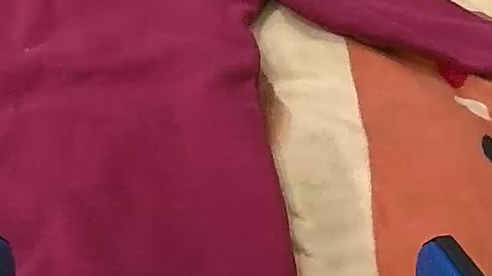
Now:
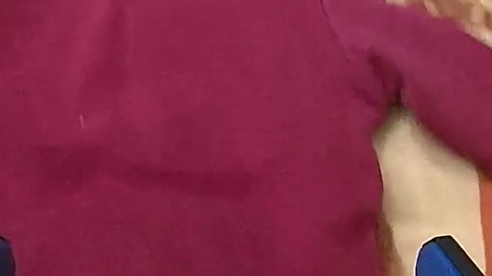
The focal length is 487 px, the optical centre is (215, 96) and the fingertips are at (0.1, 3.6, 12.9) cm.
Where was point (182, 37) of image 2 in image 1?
out of view
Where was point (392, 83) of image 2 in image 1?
out of view
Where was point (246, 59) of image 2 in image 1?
out of view
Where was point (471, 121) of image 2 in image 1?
[333, 2]
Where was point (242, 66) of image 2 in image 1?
out of view
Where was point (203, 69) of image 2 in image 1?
[116, 3]
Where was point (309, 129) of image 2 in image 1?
[199, 25]
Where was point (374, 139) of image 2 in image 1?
[252, 25]
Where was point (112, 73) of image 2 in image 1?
[47, 21]
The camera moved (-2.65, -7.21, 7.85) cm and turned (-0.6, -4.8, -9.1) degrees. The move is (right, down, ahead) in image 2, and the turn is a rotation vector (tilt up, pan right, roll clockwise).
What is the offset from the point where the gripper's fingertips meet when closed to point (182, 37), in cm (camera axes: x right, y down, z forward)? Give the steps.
In image 1: out of view, so can't triangulate
Depth by eye ≈ 32.5 cm
Right of the camera = (x - centre x) × depth / focal length = (182 - 215) × 32.5 / 487 = -2.2 cm
Down from the camera = (y - centre y) × depth / focal length = (37 - 96) × 32.5 / 487 = -3.9 cm
Offset = (right, down, depth) - fingertips = (-2.2, -3.9, 32.5) - (0.1, 3.6, 12.9) = (-2.3, -7.5, 19.6) cm
Would closing now pinch that exact spot? no
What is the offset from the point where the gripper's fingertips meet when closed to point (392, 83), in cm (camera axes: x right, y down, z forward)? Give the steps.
In image 1: out of view, so can't triangulate
Depth by eye ≈ 27.7 cm
Right of the camera ≈ 10.5 cm
Down from the camera ≈ -0.7 cm
Offset = (right, down, depth) - fingertips = (10.5, -0.7, 27.7) - (0.1, 3.6, 12.9) = (10.4, -4.3, 14.8) cm
Would closing now pinch that exact spot? no
